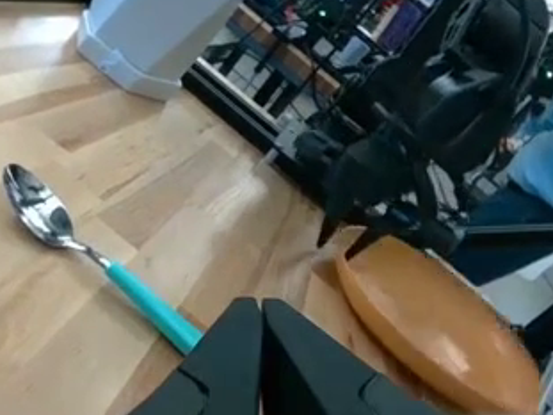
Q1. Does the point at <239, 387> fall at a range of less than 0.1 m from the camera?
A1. Yes

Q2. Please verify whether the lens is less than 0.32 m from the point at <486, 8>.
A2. No

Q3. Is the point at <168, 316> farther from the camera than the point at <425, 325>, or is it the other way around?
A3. point at <425, 325>

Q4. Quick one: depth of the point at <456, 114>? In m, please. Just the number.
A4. 0.53

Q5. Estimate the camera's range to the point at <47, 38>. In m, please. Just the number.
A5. 0.57

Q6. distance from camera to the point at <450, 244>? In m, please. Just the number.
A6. 0.53

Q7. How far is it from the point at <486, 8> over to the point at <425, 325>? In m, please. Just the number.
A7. 0.34

